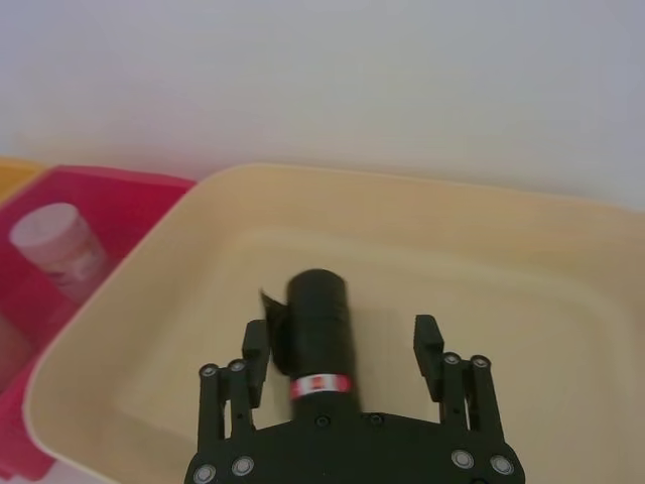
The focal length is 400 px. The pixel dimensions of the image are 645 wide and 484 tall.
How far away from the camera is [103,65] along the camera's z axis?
414 mm

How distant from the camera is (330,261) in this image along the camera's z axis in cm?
36.0

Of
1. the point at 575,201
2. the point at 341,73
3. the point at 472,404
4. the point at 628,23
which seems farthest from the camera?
the point at 341,73

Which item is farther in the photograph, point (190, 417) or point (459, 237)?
point (459, 237)

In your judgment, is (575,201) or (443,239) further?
(443,239)

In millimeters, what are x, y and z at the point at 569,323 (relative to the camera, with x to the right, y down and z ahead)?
(183, 60, 292)

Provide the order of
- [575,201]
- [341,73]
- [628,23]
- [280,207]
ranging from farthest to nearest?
1. [280,207]
2. [341,73]
3. [575,201]
4. [628,23]

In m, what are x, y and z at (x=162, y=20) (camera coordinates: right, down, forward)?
(-0.144, -0.197, 0.349)

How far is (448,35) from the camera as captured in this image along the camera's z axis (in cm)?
25.9

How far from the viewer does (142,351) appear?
284 mm

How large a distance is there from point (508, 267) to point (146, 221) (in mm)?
342

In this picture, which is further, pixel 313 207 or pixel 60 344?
pixel 313 207

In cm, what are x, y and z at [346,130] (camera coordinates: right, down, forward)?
(1.9, -9.8, 34.7)

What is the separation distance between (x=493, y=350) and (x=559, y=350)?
46 millimetres

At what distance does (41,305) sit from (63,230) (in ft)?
0.31

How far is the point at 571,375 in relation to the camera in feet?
0.88

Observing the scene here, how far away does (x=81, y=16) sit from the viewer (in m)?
0.38

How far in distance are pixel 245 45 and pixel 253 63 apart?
1.5 cm

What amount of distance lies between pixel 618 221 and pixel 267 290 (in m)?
0.26

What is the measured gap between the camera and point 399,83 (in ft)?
0.97

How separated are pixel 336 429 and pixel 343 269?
244 mm

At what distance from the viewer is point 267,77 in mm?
344

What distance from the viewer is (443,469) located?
99mm
